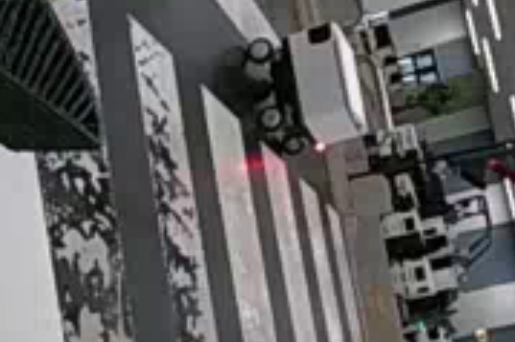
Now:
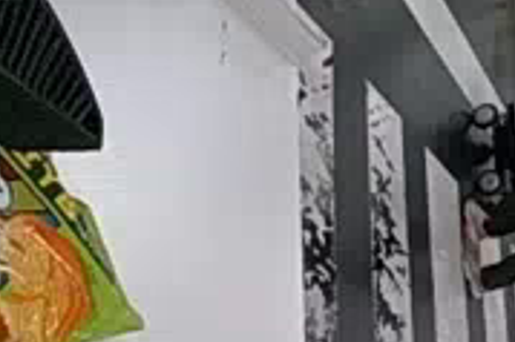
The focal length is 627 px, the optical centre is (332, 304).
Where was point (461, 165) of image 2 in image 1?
[242, 101]
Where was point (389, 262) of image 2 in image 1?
[175, 205]
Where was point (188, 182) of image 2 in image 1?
out of view
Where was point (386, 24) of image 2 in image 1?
out of view
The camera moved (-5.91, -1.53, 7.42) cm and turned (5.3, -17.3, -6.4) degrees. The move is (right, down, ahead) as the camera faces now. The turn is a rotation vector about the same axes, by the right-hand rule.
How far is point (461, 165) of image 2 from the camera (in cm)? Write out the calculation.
In image 1: (242, 101)
Lens distortion: small
Corrected for the turn = (242, 101) rotated by (-5.3, 17.3, 6.4) degrees = (452, 164)
Parallax in x = 452 − 461 = -9 px, too small to triangulate
Depth ≈ 414.9 cm
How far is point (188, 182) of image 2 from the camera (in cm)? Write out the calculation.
In image 1: out of view, so can't triangulate
Depth ≈ 55.2 cm
